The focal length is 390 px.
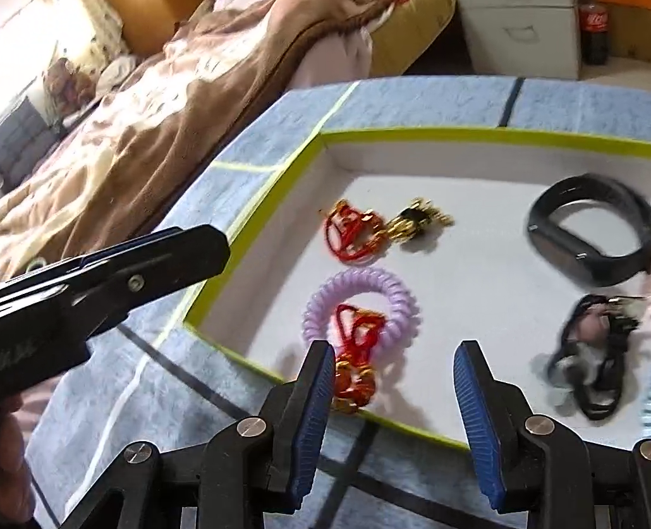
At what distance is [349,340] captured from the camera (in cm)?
16.1

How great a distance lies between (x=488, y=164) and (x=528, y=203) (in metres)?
0.03

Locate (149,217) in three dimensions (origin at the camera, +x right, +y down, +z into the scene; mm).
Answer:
(-265, -68, 537)

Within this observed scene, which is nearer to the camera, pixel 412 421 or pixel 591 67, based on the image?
pixel 412 421

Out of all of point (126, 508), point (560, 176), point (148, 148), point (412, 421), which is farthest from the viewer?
point (148, 148)

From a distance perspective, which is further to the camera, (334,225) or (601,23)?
(601,23)

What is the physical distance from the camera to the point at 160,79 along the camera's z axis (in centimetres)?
118.3

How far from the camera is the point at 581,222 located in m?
0.16

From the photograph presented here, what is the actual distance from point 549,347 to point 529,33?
1230 mm

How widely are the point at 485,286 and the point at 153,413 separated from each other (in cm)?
19.6

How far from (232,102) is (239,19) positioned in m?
0.82

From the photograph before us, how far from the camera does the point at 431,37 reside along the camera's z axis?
0.98 metres

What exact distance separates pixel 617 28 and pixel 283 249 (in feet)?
4.72

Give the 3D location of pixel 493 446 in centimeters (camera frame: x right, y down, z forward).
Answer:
(3.3, 3.8, 6.9)

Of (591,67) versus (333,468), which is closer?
(333,468)

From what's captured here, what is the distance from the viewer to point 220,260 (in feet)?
0.45

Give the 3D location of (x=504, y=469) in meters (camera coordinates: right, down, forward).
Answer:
(0.034, 0.042, 0.064)

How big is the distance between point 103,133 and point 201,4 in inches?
49.72

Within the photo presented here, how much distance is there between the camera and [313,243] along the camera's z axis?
0.754ft

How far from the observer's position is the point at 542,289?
0.490ft

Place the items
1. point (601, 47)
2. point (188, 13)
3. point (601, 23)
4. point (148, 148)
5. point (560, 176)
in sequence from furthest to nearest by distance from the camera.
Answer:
1. point (188, 13)
2. point (601, 47)
3. point (601, 23)
4. point (148, 148)
5. point (560, 176)

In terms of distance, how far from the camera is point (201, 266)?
13.2cm

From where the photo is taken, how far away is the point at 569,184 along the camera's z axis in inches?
6.18
